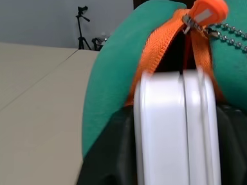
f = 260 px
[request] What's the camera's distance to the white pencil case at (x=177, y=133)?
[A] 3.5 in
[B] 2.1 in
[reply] A
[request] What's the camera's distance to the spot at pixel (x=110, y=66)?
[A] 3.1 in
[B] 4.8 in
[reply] B
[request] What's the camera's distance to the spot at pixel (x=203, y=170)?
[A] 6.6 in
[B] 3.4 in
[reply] B
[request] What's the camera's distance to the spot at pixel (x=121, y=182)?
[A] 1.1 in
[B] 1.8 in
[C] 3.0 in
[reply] C
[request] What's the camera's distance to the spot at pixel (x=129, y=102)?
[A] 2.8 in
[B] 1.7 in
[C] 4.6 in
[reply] C
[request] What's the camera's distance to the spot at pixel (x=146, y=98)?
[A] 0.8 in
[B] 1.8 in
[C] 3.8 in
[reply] C
